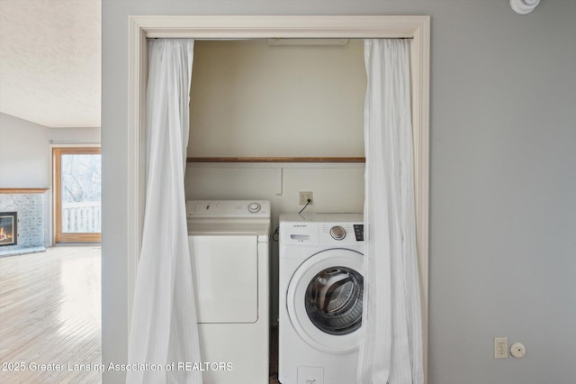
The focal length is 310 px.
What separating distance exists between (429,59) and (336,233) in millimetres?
1095

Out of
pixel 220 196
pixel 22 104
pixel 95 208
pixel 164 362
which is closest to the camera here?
pixel 164 362

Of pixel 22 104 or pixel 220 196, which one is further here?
pixel 22 104

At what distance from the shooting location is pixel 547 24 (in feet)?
5.72

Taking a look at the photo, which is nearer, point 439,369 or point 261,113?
point 439,369

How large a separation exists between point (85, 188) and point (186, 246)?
6.17 m

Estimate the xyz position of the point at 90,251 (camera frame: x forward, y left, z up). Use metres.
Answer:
(5.88, 3.70, -1.12)

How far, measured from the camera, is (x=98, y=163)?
668 cm

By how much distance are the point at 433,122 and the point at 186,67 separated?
56.1 inches

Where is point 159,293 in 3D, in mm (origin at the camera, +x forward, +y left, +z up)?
(1699, 695, -548)

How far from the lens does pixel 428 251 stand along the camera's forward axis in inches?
68.9

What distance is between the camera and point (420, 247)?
5.71 feet

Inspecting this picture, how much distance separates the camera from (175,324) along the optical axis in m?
1.74

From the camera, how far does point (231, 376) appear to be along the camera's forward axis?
180cm

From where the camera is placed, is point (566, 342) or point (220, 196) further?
point (220, 196)

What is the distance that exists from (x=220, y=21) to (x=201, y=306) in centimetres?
157

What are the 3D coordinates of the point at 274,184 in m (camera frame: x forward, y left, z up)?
(2.59, 0.12, 0.06)

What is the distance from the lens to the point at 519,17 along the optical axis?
173 centimetres

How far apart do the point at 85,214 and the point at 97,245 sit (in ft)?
2.29

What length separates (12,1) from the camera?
248 centimetres

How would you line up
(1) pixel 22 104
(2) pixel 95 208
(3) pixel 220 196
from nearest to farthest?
(3) pixel 220 196
(1) pixel 22 104
(2) pixel 95 208

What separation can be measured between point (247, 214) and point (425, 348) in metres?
1.41

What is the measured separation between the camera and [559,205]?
1.76 metres
